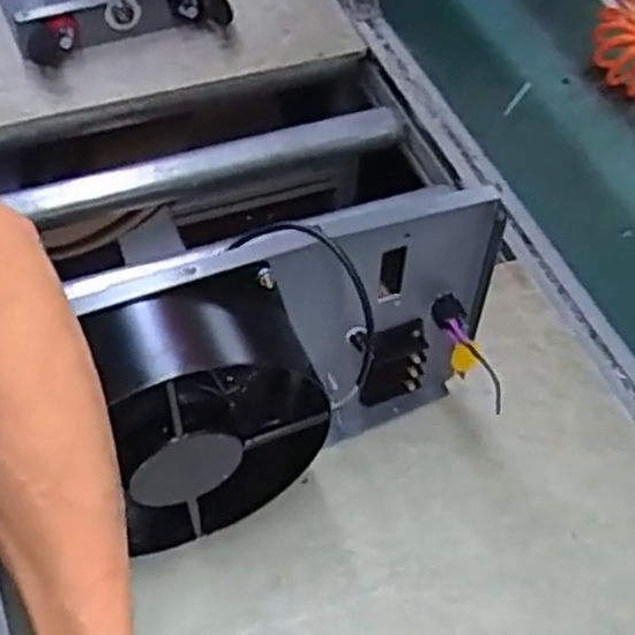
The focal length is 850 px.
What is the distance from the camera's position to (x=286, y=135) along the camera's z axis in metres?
1.03

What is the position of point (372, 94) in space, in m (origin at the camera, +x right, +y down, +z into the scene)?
(0.068, -0.275, 1.070)

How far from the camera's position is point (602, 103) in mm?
1017

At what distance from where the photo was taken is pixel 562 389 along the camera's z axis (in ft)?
2.52

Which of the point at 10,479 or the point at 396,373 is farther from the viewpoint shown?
the point at 396,373

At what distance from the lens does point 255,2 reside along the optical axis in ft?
3.81

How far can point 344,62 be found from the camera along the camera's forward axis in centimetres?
108.1

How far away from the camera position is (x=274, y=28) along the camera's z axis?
3.665 ft

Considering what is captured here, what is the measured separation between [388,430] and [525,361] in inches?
5.87

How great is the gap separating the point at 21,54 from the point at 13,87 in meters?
0.04

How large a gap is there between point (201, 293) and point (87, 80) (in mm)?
647

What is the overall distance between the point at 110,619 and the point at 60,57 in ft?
2.63

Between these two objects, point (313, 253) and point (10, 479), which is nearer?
point (10, 479)

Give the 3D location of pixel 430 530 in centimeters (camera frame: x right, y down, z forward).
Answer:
(9.1, 17.2, 67.7)

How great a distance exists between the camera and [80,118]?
105.4cm

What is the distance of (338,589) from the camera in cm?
65.0

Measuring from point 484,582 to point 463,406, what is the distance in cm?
15.9

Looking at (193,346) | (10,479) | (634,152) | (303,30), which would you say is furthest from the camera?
(303,30)

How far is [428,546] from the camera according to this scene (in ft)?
2.19

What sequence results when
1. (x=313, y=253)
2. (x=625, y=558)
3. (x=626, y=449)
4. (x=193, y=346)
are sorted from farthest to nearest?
(x=626, y=449) > (x=625, y=558) > (x=313, y=253) > (x=193, y=346)

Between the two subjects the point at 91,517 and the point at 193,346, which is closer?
the point at 91,517

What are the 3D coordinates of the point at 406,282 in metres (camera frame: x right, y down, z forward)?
(0.067, -0.026, 0.641)

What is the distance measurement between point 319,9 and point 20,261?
843 millimetres
